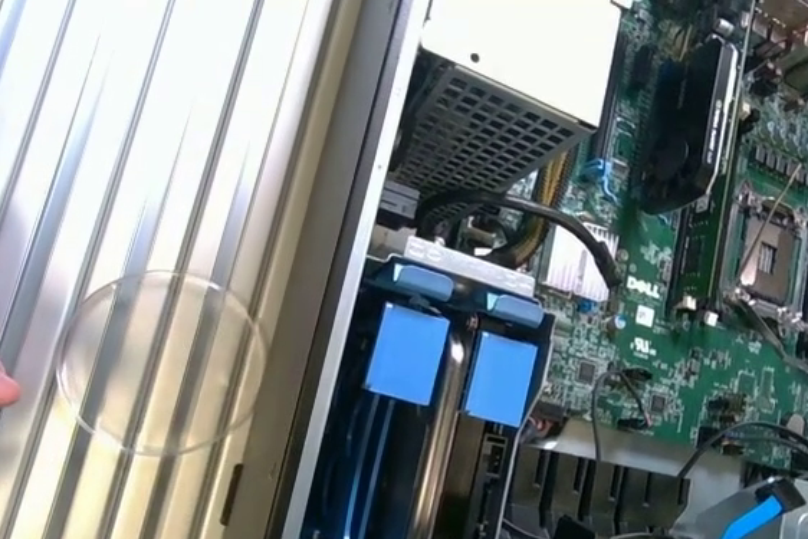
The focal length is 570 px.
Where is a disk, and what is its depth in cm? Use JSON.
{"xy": [161, 364], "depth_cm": 28.6}
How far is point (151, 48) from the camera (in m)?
0.292
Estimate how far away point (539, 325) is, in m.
0.181
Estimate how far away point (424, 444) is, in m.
0.176
